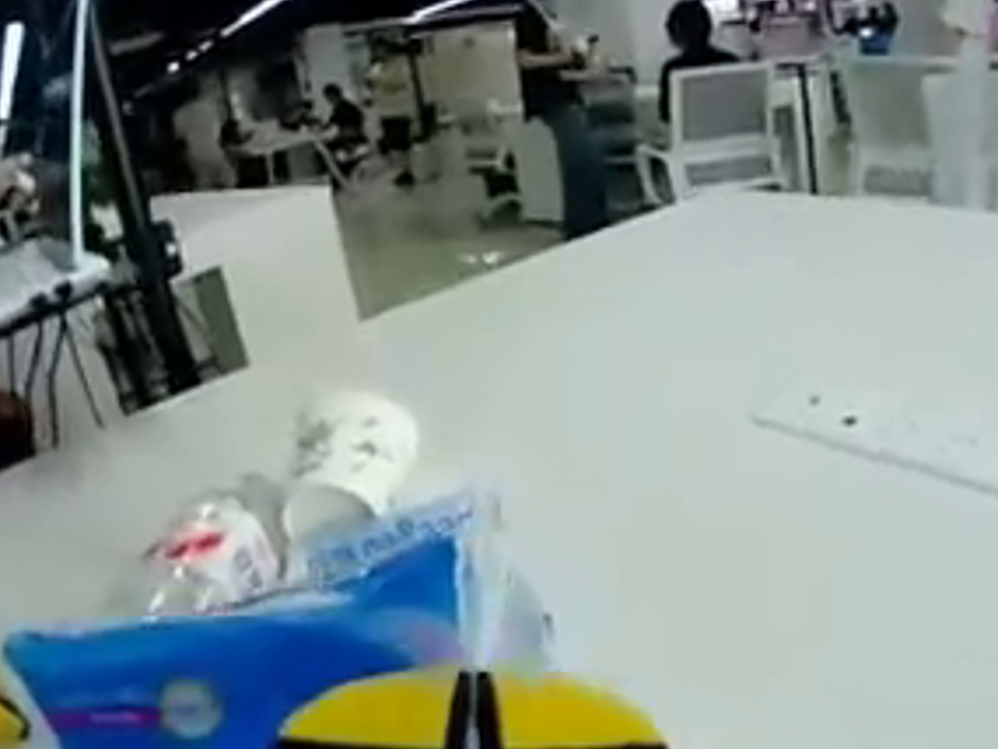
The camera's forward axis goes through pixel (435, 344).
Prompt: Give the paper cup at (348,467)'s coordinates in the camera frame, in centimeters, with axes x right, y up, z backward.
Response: [-5.8, -6.1, -37.1]

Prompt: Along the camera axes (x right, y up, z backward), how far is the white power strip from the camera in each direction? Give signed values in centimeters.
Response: [24.8, -4.7, -39.6]

